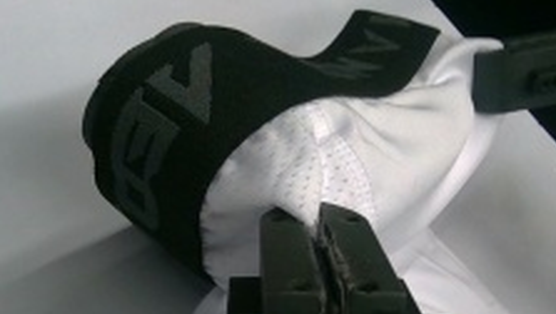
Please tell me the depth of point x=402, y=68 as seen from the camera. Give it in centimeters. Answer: 19.4 centimeters
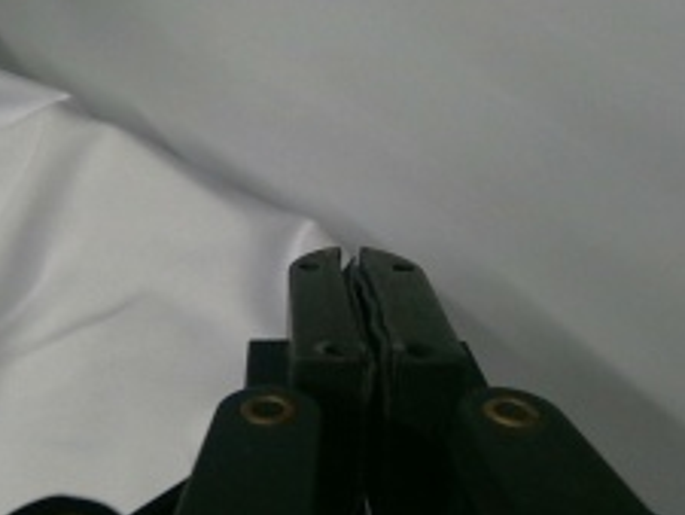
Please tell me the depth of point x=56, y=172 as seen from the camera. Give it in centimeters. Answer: 15.6 centimeters
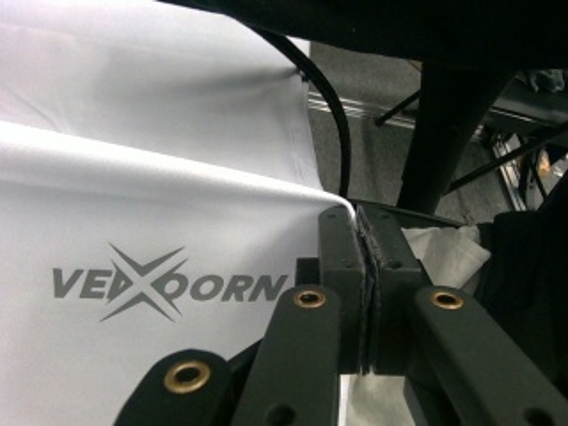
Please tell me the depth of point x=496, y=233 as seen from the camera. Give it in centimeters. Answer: 28.9 centimeters
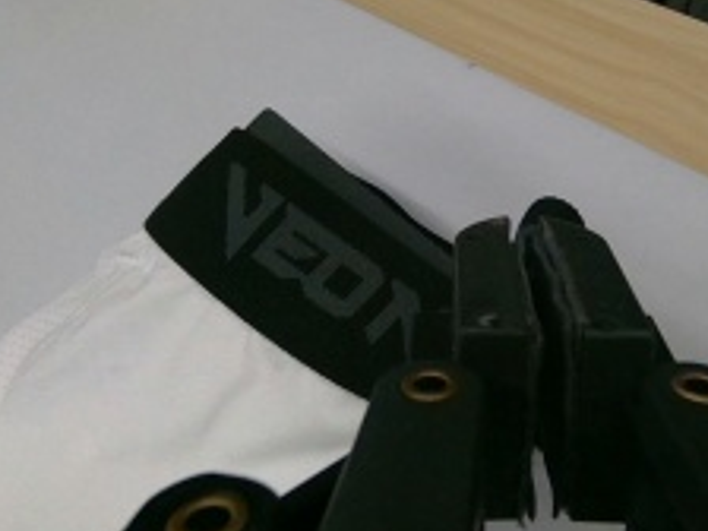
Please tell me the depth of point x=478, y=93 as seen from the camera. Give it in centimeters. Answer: 24.7 centimeters
